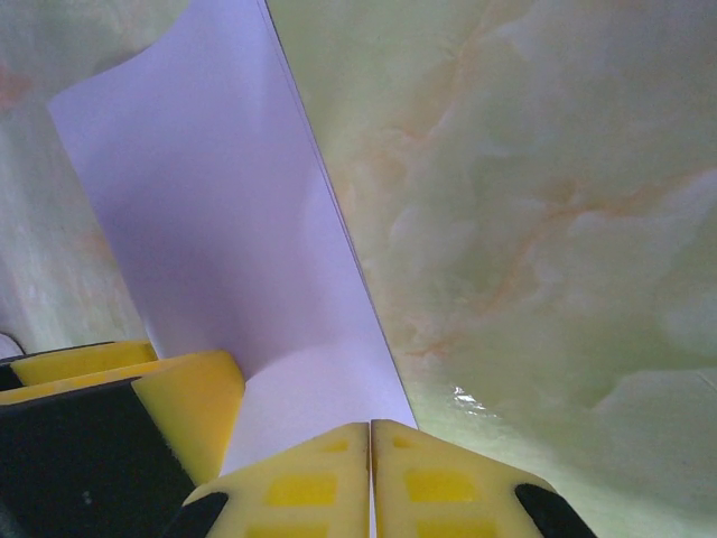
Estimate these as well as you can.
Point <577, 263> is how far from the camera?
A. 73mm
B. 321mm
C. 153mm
A
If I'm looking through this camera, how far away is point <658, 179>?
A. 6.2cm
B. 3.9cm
A
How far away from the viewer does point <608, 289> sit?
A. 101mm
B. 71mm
B
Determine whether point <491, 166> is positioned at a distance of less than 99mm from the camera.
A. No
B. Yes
B
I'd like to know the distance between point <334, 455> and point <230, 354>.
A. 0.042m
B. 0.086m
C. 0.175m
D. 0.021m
B
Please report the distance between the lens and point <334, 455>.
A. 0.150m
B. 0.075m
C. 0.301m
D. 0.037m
B
